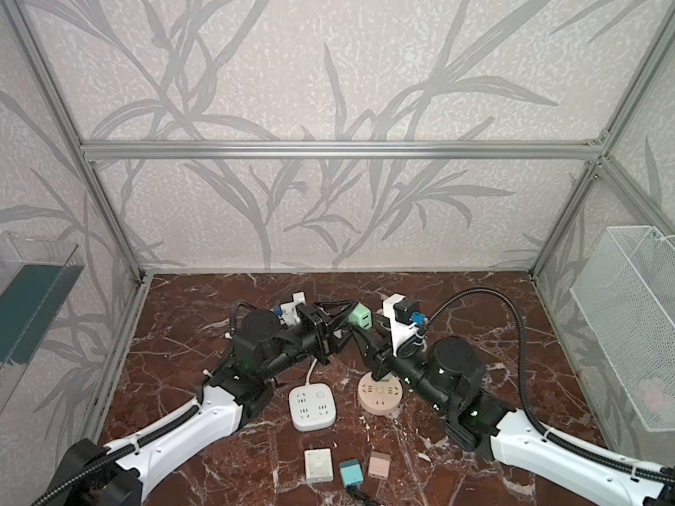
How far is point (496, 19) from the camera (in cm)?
79.3
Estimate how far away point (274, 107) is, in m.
0.914
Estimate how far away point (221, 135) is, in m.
0.961
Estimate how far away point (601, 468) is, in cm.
47.0
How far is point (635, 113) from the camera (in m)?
0.889
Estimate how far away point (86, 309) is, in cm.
103.4
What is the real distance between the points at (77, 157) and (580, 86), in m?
1.112
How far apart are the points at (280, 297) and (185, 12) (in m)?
0.673
